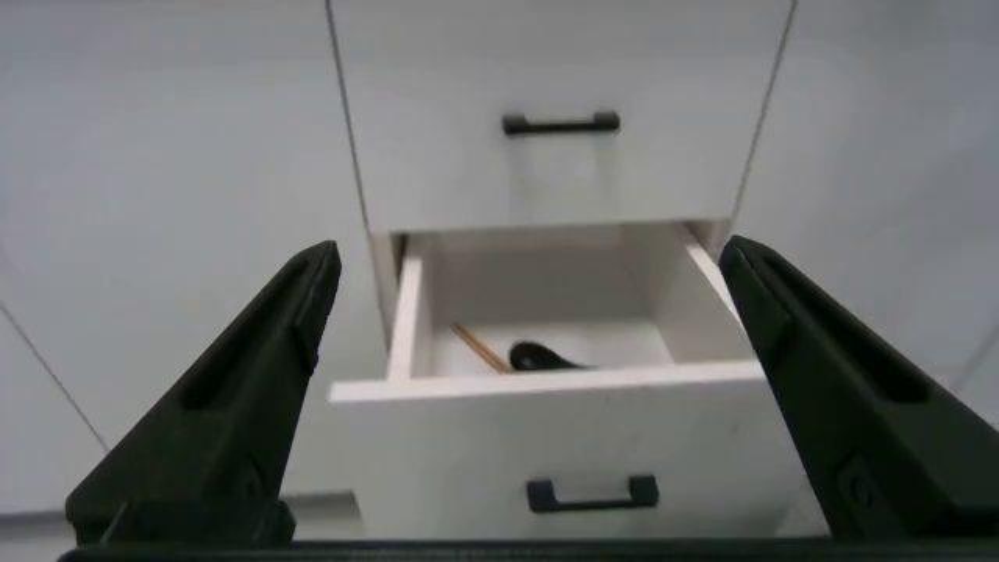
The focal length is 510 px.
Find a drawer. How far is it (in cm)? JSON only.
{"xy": [453, 63], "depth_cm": 42.2}
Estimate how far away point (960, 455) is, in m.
0.07
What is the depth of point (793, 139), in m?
0.49
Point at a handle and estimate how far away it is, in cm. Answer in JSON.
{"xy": [643, 489], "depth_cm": 40.9}
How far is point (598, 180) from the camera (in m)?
0.49
